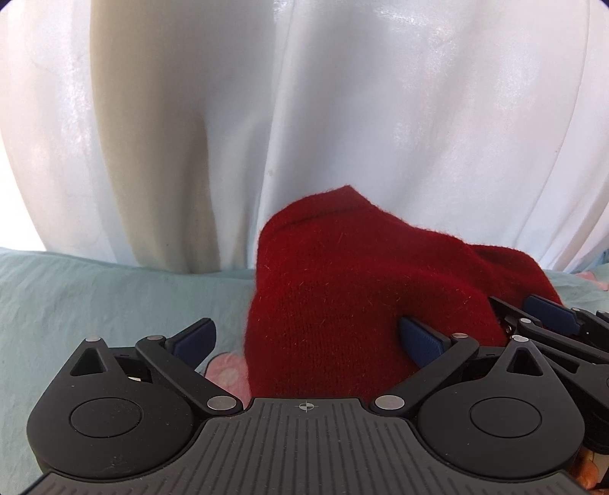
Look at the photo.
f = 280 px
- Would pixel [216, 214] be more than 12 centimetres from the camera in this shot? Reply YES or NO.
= YES
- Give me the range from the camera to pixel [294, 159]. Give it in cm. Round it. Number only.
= 24
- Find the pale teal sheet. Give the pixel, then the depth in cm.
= [95, 297], 20 centimetres
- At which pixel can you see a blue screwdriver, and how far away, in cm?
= no blue screwdriver visible
